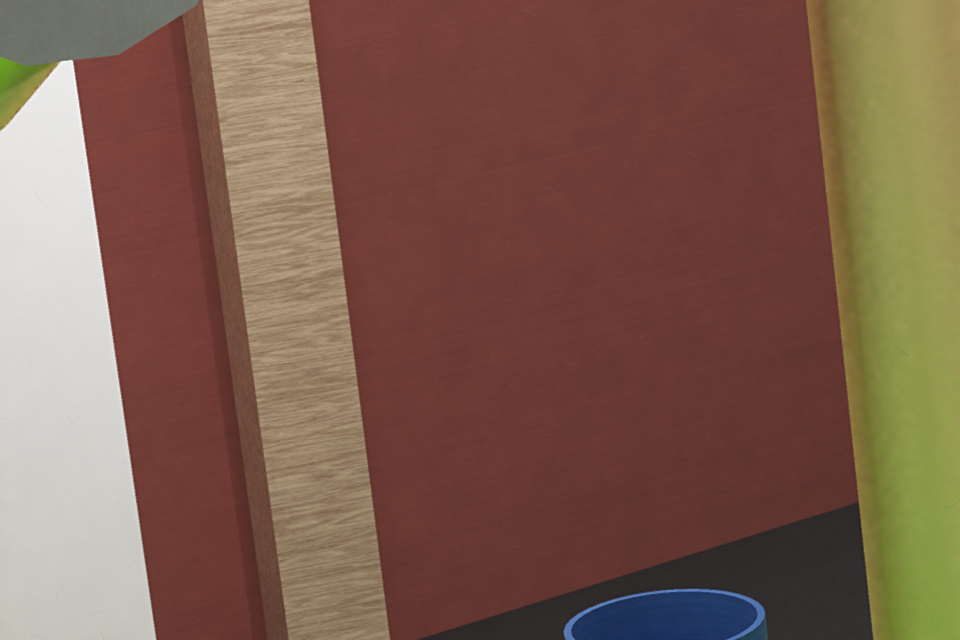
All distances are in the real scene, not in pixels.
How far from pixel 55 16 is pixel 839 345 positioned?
4.312m

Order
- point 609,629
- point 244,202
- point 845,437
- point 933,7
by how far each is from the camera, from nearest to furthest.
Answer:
point 933,7, point 609,629, point 244,202, point 845,437

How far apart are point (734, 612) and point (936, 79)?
53.3 cm

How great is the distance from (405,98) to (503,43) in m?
0.177

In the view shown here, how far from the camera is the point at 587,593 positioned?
15.949ft

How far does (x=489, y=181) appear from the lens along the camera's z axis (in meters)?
4.708

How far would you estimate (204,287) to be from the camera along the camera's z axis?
448.5 cm

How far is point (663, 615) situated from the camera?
4.686 ft

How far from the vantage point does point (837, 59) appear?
93.3cm

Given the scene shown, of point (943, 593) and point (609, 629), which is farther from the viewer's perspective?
point (609, 629)

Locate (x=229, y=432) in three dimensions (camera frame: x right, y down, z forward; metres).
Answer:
(-0.344, 0.154, 4.535)

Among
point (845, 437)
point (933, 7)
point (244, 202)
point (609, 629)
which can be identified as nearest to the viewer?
point (933, 7)

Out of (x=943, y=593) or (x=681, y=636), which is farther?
(x=681, y=636)

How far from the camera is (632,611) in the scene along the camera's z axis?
142.6cm

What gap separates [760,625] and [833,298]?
3.727 metres

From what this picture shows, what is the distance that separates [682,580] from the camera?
4.870 m

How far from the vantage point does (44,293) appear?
131.68 inches

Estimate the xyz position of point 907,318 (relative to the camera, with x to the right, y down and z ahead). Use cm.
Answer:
(12.1, 0.0, 93.7)

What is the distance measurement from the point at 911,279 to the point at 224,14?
11.012 ft

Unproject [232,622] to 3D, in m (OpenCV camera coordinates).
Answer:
(-0.343, 0.419, 4.578)

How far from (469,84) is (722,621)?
3.284m

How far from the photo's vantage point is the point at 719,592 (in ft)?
4.650

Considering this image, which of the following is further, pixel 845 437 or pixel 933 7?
pixel 845 437
